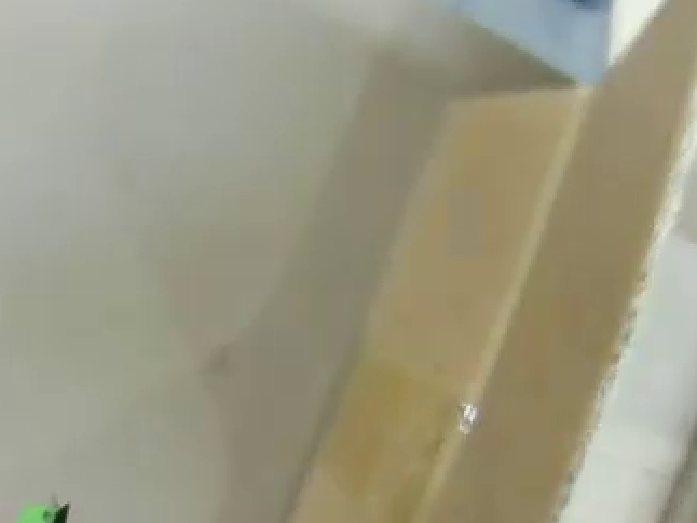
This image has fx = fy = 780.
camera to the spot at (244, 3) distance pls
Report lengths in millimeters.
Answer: It's roughly 297 millimeters from the lens.
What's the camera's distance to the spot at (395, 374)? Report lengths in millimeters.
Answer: 291 millimeters.
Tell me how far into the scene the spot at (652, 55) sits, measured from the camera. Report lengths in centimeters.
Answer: The spot at (652, 55) sits about 14 centimeters away.
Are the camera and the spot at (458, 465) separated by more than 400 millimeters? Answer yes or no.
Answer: No
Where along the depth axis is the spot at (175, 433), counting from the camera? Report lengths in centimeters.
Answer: The camera is 31 centimeters from the spot at (175, 433).
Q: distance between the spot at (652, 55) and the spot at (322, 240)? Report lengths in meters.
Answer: It's about 0.20 meters.
